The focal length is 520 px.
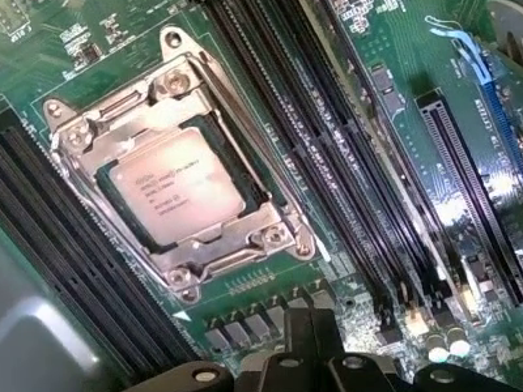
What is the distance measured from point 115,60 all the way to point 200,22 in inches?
1.39

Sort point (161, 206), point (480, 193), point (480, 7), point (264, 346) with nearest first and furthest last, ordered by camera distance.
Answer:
point (480, 7), point (480, 193), point (161, 206), point (264, 346)

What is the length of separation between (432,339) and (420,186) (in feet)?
0.236

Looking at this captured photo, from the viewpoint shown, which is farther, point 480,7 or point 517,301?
point 517,301

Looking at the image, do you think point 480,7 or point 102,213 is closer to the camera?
point 480,7

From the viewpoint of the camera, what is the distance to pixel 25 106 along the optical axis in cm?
19.9

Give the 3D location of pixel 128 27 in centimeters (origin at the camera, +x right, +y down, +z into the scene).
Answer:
(-4.7, -5.9, 17.8)

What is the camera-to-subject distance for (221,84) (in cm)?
18.1

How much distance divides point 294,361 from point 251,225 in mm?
95

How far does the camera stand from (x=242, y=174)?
0.193m

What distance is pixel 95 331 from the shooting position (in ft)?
0.805

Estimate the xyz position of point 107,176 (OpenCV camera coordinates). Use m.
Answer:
(-0.059, -0.007, 0.200)

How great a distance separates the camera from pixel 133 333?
0.244 metres

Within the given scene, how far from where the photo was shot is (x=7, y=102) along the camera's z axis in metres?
0.199

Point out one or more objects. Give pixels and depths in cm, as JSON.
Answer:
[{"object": "cpu", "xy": [170, 186], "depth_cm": 19.6}]

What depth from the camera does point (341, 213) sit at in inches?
7.73

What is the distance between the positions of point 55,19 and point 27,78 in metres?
0.027

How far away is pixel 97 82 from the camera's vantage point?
0.190 meters
